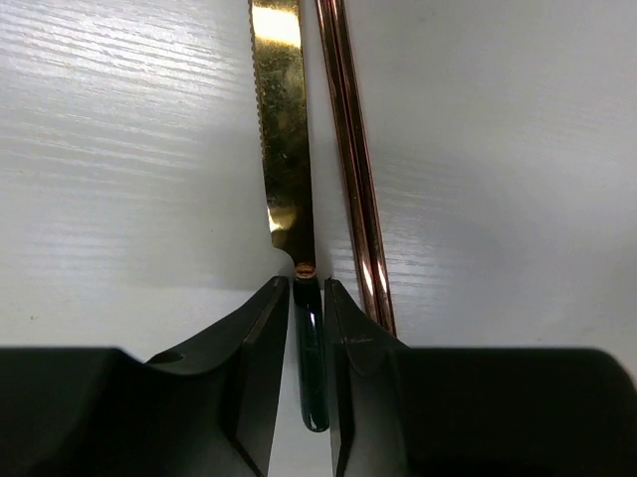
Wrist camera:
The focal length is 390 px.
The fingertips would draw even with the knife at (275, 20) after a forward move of 3.8 cm.
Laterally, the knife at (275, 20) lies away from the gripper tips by 0.7 cm to the left.
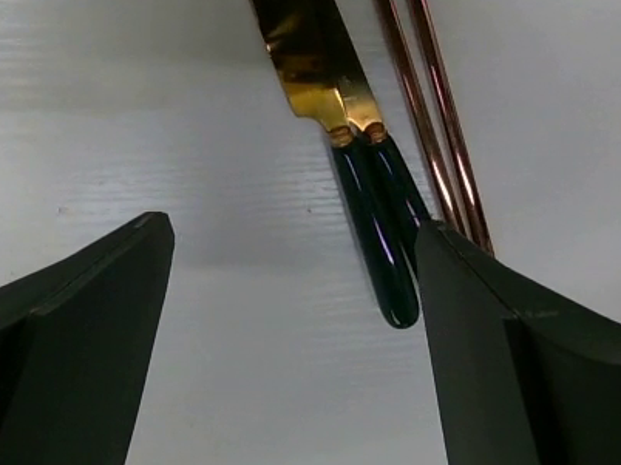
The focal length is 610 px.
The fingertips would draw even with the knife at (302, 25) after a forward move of 6.1 cm.
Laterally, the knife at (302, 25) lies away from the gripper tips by 0.2 cm to the right.
